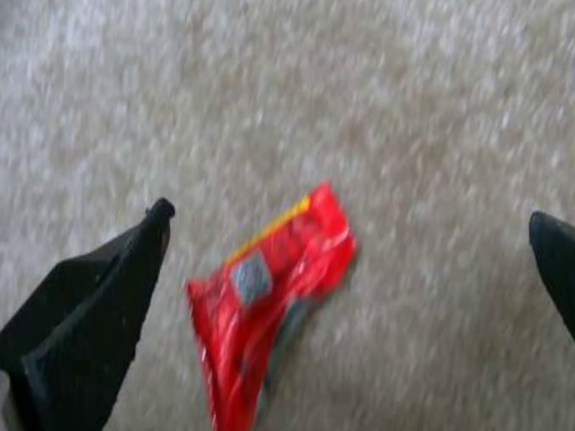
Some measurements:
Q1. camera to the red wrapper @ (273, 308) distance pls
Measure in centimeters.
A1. Its depth is about 15.6 cm.

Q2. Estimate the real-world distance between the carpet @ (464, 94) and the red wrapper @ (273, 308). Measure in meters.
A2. About 0.106 m.

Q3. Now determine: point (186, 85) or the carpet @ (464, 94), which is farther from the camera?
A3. The more distant is point (186, 85).

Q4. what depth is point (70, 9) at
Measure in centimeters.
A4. It's 25.4 cm away.

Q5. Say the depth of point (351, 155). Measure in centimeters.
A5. The camera is 17.9 cm from point (351, 155).

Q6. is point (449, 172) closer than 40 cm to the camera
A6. yes

